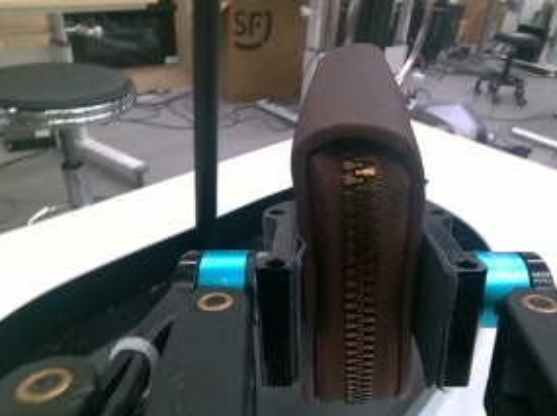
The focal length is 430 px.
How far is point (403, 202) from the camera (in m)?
0.084
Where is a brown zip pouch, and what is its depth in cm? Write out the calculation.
Pixel: (354, 159)
Edges: (299, 226), (420, 219)
Apparent size = √((420 - 299)² + (226 - 219)²) = 121 px
Actual size ≈ 2.5 cm
Depth = focal length · actual size / apparent size = 430 · 2.5 / 121 = 8.9 cm
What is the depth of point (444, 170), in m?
0.432
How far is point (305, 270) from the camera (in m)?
0.089
